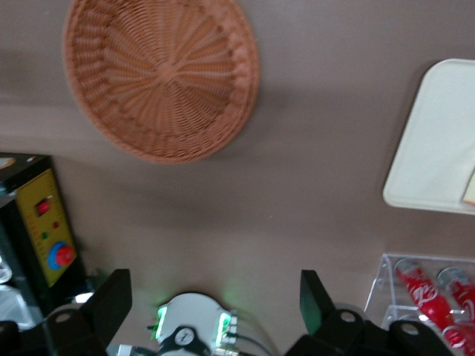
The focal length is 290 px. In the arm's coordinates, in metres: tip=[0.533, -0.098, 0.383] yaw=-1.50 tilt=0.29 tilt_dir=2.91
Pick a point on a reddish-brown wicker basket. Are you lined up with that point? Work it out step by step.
Reddish-brown wicker basket: at (162, 72)
Where the gripper would land: (249, 117)
Offset right in the image ≈ -0.144 m
Offset up in the image ≈ 0.078 m
Image right, in the arm's axes = (cos(yaw), sin(yaw)) = (cos(-1.50), sin(-1.50)) = (0.071, -0.997)
Image up, in the arm's axes = (-sin(yaw), cos(yaw)) = (0.997, 0.071)
Move = offset right × image right + offset up × image up = -0.144 × (0.071, -0.997) + 0.078 × (0.997, 0.071) = (0.068, 0.149) m
New position = tip + move = (0.533, -0.098) + (0.068, 0.149) = (0.601, 0.051) m
Length of the move = √(0.068² + 0.149²) = 0.164 m
Lined up (within 0.02 m)? 0.164 ≥ 0.02, so no
